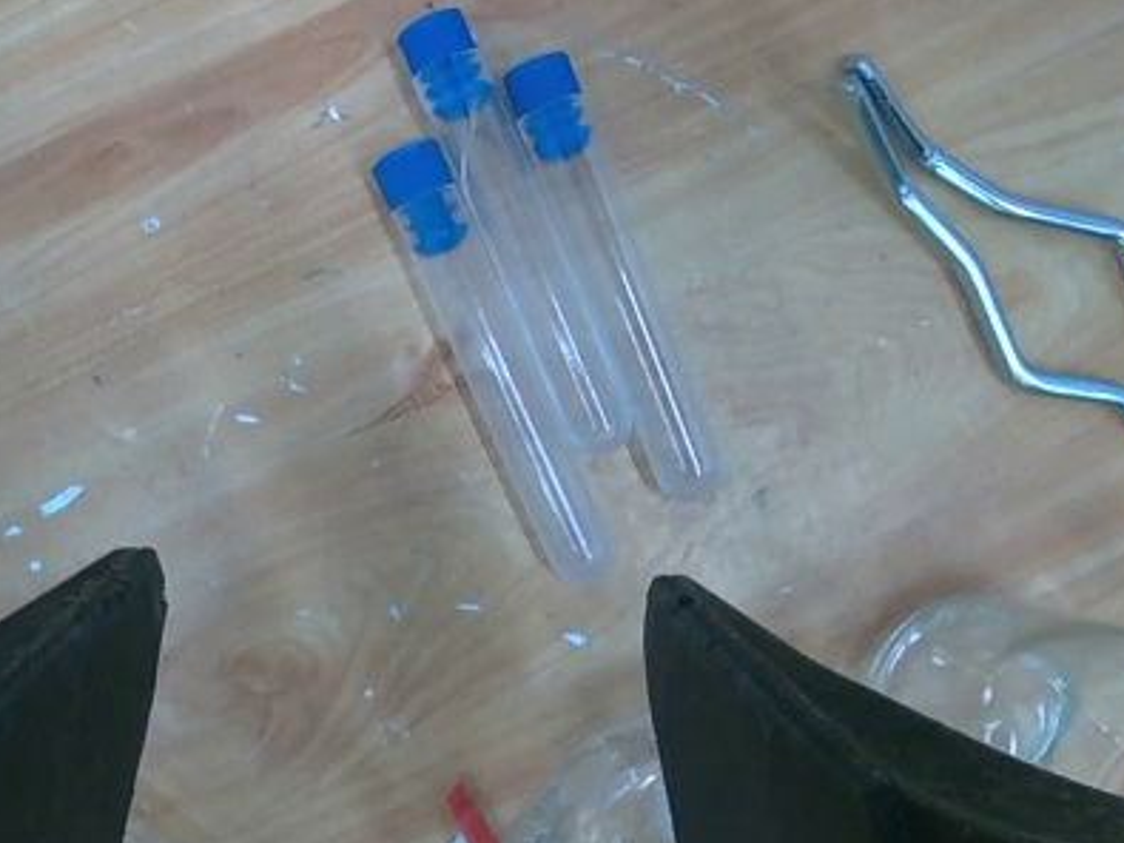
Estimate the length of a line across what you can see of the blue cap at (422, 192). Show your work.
Physical size ≈ 2.0 cm
Opposite edges: (401, 150), (451, 249)
Size in the image = √((451 - 401)² + (249 - 150)²) = 111 px
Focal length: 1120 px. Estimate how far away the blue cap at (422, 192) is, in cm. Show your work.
Distance from the camera = focal length · physical size / size in the image = 1120 · 2.0 / 111 = 20.2 cm
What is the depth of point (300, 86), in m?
0.207
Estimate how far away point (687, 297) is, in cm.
20.9
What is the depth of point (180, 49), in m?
0.206
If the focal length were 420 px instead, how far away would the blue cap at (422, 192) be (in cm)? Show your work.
Distance from the camera = focal length · physical size / size in the image = 420 · 2.0 / 111 = 7.6 cm
